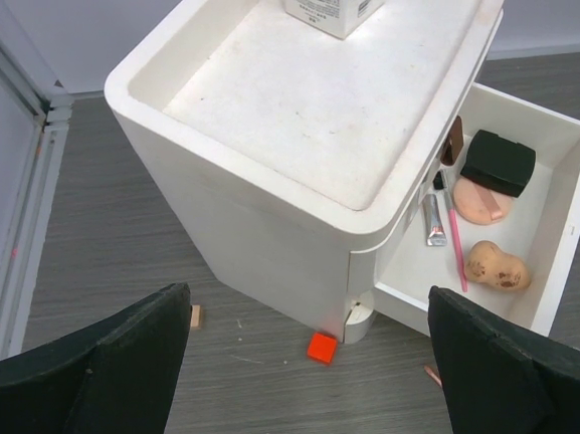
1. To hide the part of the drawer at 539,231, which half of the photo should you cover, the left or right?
right
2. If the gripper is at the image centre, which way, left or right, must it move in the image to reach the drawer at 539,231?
right
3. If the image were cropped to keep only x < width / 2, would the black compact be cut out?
yes
